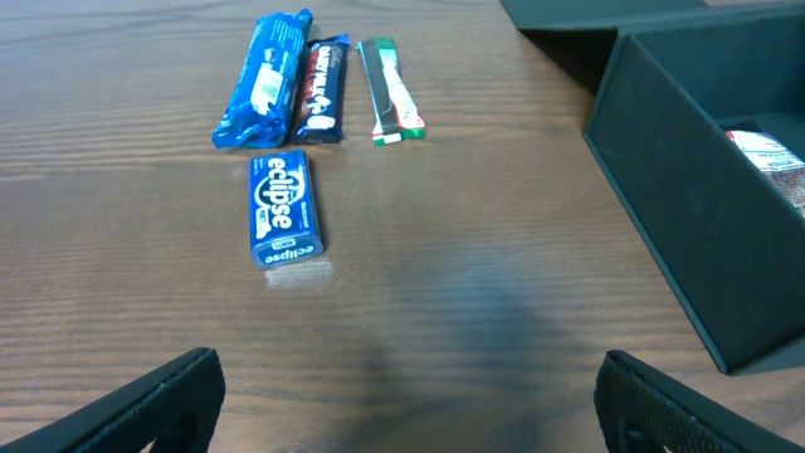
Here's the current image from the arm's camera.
how much further forward from fingertips to the blue Eclipse pack at (283, 222)
Use cm. Just the number.
Answer:
14.4
Does the end effector need a leftward or rightward shift to align with the blue Eclipse pack at (283, 222)?
Answer:
left
